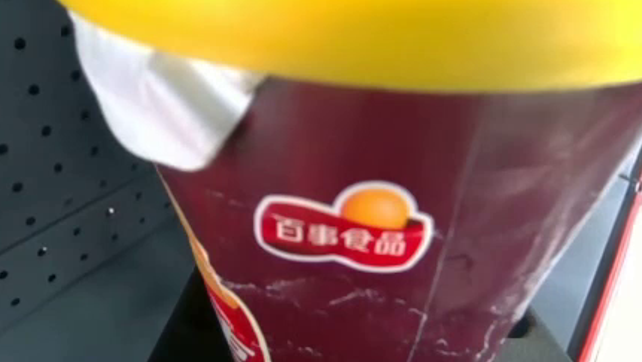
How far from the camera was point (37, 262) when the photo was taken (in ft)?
0.932

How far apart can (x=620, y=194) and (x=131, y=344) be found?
477mm

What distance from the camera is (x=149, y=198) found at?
34.6 centimetres

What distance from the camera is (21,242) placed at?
27.1 cm

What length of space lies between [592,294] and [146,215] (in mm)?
351

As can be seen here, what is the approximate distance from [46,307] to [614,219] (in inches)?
19.45

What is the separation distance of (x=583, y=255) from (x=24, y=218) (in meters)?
0.428

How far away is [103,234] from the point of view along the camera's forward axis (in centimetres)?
32.1

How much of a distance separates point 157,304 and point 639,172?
19.36 inches

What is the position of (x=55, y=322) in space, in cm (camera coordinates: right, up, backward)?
(-16.6, -8.9, -29.1)

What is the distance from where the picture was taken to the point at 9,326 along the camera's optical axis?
0.281 meters

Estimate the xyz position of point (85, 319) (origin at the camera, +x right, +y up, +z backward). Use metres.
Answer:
(-0.150, -0.088, -0.297)

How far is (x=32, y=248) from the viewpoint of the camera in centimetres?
27.7

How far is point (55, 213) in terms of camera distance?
28.3cm

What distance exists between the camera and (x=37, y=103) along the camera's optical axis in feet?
0.817

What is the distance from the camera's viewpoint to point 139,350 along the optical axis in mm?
286

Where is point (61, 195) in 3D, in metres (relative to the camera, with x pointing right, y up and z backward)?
(-0.155, -0.009, -0.282)
